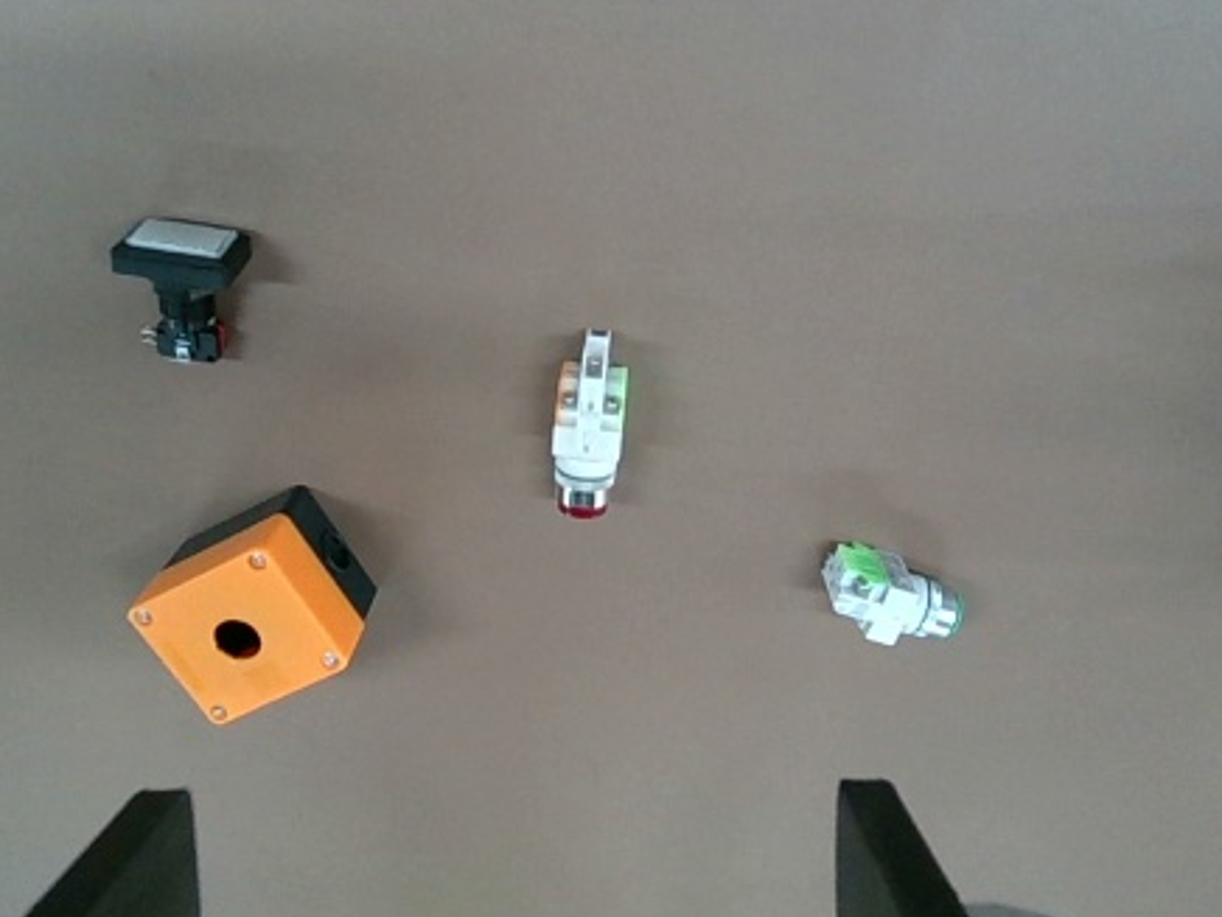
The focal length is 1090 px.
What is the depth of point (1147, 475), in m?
0.510
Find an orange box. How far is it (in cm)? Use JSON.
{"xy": [256, 612], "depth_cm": 48.3}
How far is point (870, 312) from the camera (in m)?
0.485
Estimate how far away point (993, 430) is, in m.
0.505
